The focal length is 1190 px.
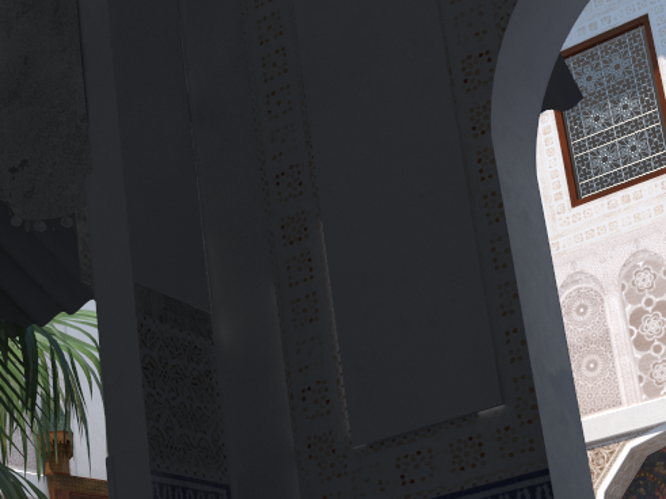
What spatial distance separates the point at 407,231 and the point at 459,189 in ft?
0.33

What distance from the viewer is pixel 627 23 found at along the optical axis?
7.11m

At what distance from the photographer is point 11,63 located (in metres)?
2.02

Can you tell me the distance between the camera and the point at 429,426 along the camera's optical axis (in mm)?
1725

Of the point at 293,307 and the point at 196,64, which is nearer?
the point at 293,307

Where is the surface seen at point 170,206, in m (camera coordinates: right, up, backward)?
(-0.27, 0.07, -2.03)

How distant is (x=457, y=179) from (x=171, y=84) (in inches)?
23.7

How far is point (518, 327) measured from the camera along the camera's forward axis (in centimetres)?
169

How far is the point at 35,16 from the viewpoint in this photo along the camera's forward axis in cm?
202

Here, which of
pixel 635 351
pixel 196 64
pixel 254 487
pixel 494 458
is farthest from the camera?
pixel 635 351

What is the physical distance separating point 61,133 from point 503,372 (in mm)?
770

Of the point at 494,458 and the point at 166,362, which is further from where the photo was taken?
the point at 166,362

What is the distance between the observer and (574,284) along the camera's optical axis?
679 cm

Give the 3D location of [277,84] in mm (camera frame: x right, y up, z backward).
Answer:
(-91, 267, -2083)

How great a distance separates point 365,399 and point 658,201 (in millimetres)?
5188

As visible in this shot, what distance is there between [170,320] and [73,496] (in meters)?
4.60

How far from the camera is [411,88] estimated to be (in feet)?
6.28

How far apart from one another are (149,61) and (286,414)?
658mm

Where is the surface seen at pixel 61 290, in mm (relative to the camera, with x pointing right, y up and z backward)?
(-719, -115, -3235)

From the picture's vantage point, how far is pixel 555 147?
7121 mm

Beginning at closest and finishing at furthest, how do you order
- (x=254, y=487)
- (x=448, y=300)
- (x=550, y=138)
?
(x=448, y=300)
(x=254, y=487)
(x=550, y=138)

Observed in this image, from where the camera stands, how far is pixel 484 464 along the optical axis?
5.44 feet
